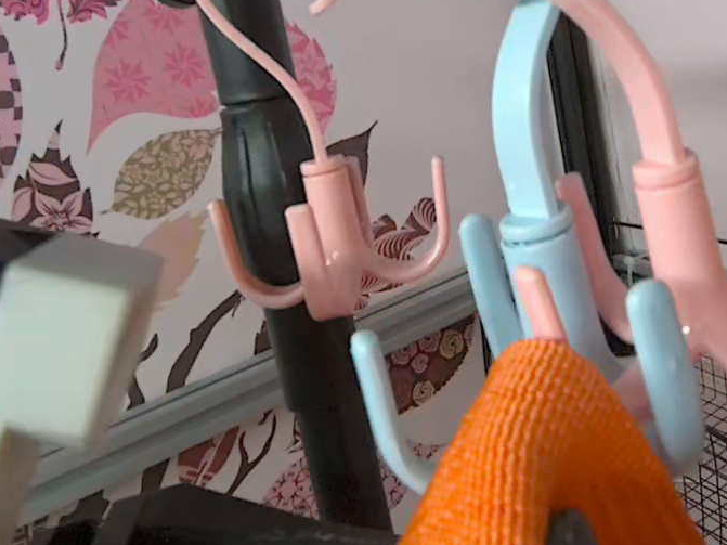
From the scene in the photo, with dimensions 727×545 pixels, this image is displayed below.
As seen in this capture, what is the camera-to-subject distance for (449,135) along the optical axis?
2.015 ft

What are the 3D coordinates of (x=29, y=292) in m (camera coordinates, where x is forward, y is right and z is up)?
(0.144, -0.054, -0.001)

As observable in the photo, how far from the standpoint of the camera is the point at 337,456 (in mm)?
257

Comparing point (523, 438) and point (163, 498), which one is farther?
point (163, 498)

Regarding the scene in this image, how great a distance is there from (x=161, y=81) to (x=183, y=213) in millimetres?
86

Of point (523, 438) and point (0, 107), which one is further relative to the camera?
point (0, 107)

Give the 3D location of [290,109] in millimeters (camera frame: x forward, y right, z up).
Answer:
(227, -20, 47)

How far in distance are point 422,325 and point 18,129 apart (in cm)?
30.2

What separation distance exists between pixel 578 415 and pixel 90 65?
1.564ft

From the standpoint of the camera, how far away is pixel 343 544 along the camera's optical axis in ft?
0.69

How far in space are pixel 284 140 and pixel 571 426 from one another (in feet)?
0.47

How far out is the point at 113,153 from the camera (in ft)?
1.73

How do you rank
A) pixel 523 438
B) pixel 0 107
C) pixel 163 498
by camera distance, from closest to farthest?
pixel 523 438
pixel 163 498
pixel 0 107

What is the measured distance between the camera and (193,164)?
0.54 m

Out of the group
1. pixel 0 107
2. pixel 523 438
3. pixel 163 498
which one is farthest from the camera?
pixel 0 107

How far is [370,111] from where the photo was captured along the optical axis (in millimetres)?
585

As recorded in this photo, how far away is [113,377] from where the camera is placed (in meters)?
0.15

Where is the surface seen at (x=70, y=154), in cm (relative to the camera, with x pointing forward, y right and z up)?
(51.8, -17.8, 7.6)

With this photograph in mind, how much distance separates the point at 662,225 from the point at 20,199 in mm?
465

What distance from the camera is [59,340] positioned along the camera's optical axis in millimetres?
146

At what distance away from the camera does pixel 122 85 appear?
520 millimetres

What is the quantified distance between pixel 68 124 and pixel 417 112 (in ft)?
0.80
